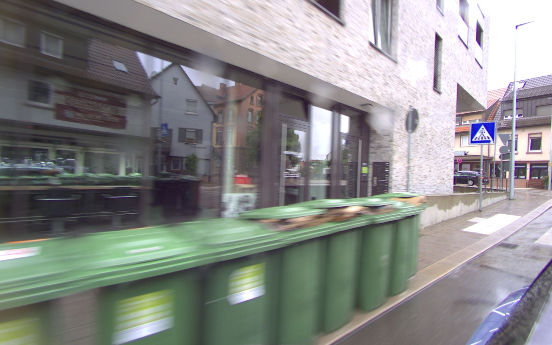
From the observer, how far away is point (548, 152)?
28.8 meters

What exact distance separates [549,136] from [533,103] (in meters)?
3.94

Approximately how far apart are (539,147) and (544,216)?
3287cm

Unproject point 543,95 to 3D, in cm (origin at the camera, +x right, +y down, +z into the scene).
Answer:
(2831, -741, 2983)

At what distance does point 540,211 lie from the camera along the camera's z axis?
988 centimetres

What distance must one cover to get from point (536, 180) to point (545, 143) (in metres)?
3.78

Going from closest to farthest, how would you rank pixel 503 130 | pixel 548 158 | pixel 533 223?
1. pixel 533 223
2. pixel 548 158
3. pixel 503 130

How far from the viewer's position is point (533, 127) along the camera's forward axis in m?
29.9

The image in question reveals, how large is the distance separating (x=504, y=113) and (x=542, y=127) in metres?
4.56

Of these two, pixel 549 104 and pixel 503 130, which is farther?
pixel 503 130

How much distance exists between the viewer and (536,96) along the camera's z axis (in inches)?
1193

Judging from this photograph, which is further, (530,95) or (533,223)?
(530,95)

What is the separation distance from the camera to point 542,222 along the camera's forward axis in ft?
26.8

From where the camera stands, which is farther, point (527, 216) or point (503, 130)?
point (503, 130)

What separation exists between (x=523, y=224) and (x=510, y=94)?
119ft

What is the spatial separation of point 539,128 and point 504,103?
5760 mm

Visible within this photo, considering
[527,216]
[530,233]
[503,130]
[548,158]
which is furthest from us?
[503,130]

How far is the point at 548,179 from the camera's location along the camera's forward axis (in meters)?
28.3

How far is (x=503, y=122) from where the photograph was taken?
109 ft

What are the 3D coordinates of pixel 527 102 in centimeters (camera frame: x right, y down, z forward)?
(2765, -698, 3094)

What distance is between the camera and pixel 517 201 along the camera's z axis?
12128 mm

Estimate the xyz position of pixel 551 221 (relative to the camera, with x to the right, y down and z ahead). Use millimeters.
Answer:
(8070, 1462, 8254)

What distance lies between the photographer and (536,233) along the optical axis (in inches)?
269
